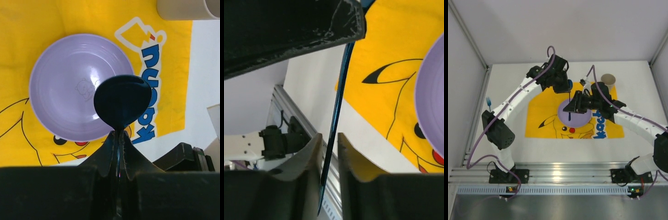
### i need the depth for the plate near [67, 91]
Around 33.8 centimetres.

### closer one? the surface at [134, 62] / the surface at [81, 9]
It's the surface at [81, 9].

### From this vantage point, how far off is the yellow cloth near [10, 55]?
Its depth is about 28.9 centimetres.

